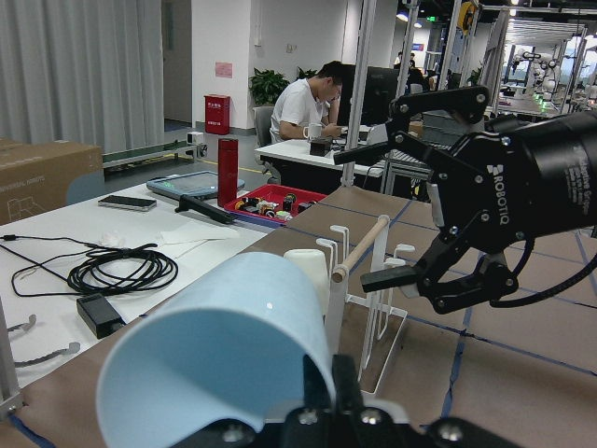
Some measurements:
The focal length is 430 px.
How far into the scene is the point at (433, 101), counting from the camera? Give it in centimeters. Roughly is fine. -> Somewhere near 26 cm.
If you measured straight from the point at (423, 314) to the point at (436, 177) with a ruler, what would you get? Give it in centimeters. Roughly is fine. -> roughly 56 cm
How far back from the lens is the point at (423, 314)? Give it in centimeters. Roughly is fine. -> Around 78 cm.
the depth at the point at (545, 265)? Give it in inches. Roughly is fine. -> 40 in from the camera.
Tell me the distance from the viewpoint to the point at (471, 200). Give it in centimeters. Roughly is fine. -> Depth: 27 cm.
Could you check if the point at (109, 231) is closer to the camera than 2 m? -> yes
